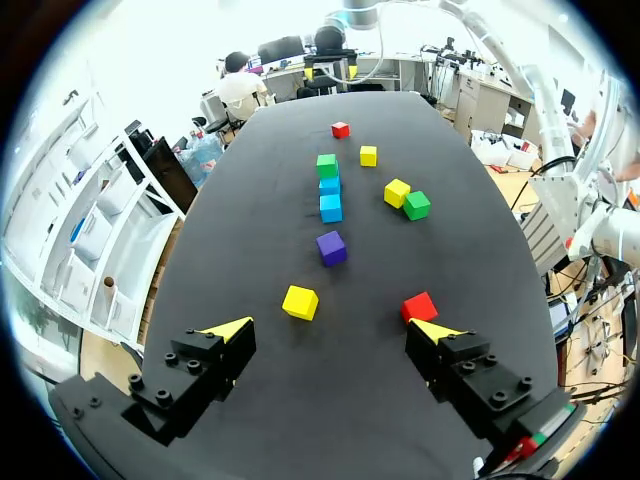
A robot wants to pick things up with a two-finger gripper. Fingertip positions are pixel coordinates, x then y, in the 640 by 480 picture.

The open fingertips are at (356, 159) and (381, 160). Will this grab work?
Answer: Yes

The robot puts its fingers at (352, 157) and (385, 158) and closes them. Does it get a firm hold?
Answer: Yes

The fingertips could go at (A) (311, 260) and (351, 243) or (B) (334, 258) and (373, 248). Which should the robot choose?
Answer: A

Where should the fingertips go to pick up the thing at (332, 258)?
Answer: [[313, 259], [350, 245]]

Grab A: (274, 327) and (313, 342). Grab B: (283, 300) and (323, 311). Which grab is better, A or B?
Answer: B

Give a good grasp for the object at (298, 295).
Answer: [[281, 284], [325, 331]]

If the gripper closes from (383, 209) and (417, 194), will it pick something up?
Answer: Yes

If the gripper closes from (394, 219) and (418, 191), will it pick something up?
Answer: Yes

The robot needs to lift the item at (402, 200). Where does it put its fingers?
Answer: [[383, 193], [428, 218]]

